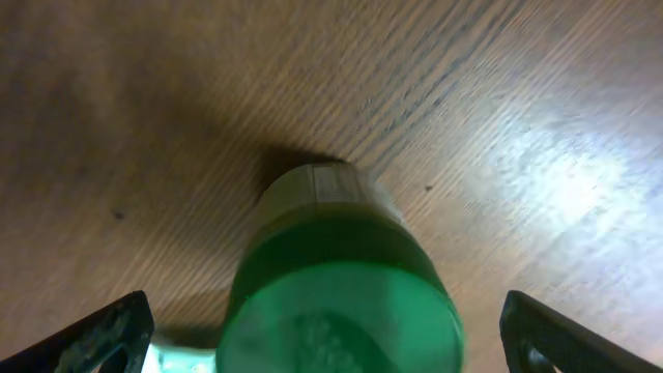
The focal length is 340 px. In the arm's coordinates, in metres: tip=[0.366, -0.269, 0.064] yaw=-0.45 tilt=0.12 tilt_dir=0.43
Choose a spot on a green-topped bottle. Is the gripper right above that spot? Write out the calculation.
Green-topped bottle: at (334, 244)
Spot straight below the gripper: (327, 308)
Gap right in the image ~ 0.001 m
Gap up in the image ~ 0.024 m
Image right, in the arm's axes = (cos(yaw), sin(yaw)) = (cos(-0.45), sin(-0.45)) = (0.900, -0.435)
Image up, in the arm's axes = (-sin(yaw), cos(yaw)) = (0.435, 0.900)
Move = gap right * image right + gap up * image up = 0.001 * (0.900, -0.435) + 0.024 * (0.435, 0.900) = (0.011, 0.021) m
New position = tip + move = (0.366, -0.269) + (0.011, 0.021) = (0.377, -0.248) m
Length of the move = sqrt(0.011**2 + 0.021**2) = 0.024 m
Lined up (within 0.02 m)? 0.024 >= 0.02, so no
